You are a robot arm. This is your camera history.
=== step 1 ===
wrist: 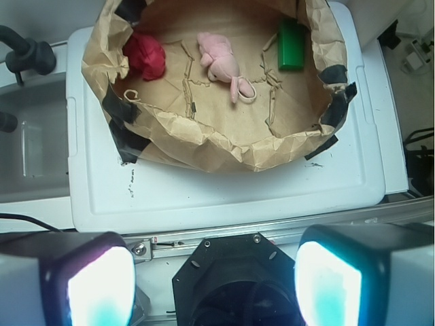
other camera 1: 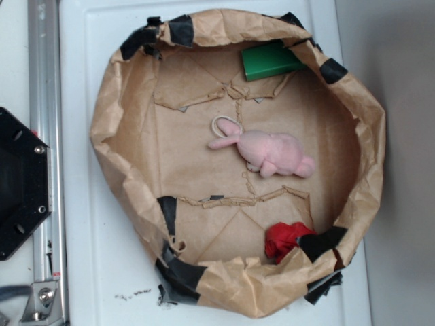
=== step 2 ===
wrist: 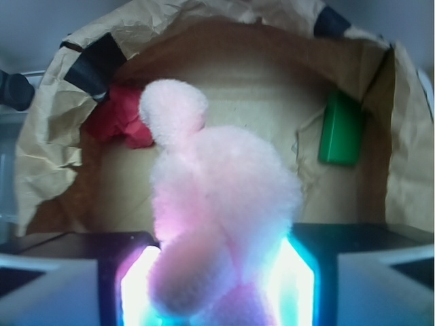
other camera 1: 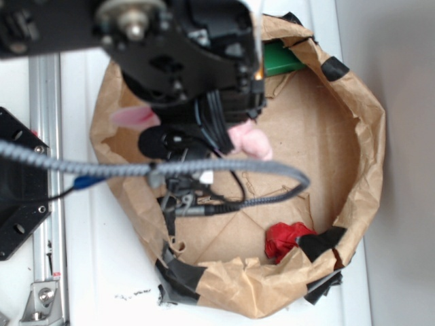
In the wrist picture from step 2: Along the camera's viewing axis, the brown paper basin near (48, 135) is 13 cm out.
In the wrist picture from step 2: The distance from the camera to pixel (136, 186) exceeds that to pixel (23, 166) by 10 cm.
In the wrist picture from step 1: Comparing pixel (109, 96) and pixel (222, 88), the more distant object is pixel (222, 88).
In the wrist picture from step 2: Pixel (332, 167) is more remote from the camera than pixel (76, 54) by 9 cm.
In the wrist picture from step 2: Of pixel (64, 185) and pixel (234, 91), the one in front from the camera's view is pixel (64, 185).
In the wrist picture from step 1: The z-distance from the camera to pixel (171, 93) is 32 cm.
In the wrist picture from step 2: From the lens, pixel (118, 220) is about 22 cm away.
